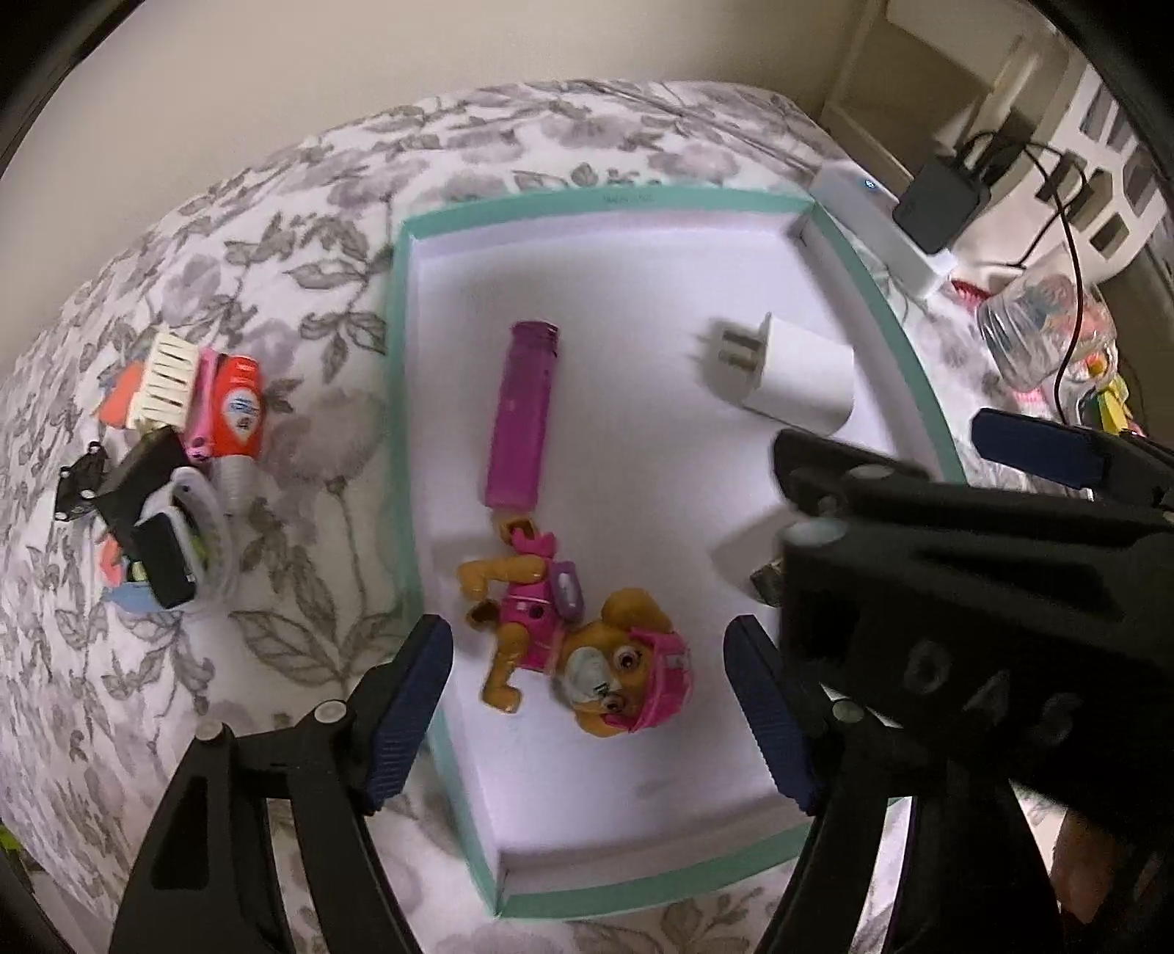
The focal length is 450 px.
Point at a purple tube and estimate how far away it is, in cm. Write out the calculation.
Pixel: (523, 398)
Edges: (497, 412), (546, 419)
Apparent span = √((546 - 497)² + (419 - 412)²) = 49 px
Physical span ≈ 1.9 cm
Depth = focal length × physical span / apparent span = 450 × 1.9 / 49 = 17.4 cm
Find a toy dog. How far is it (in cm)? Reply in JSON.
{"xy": [621, 671], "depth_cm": 12.0}
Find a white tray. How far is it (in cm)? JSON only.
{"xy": [658, 485], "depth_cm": 17.2}
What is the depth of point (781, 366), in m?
0.16
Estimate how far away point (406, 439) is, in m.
0.15
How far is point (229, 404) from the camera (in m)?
0.15
